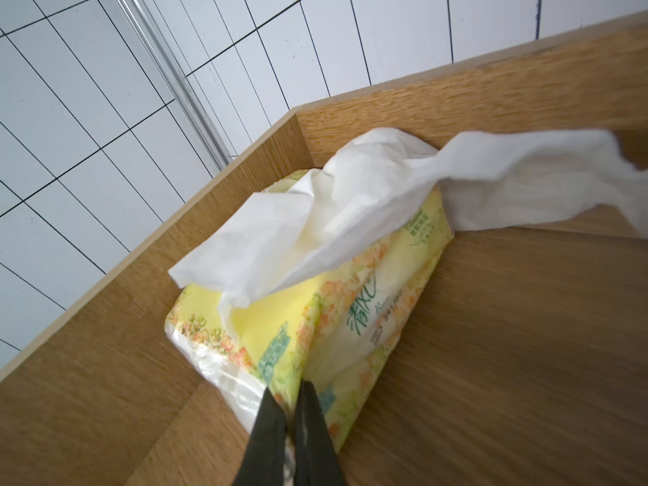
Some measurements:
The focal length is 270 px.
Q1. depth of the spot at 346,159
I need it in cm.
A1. Roughly 13.3 centimeters from the viewpoint.

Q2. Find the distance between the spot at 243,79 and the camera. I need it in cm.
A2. About 41.3 centimeters.

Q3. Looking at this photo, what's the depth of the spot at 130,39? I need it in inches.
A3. That's 17.5 inches.

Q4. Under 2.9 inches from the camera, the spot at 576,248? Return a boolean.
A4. False

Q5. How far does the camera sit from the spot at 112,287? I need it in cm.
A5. About 11.2 centimeters.

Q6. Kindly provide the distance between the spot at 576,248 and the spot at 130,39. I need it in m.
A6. Best guess: 0.646 meters.

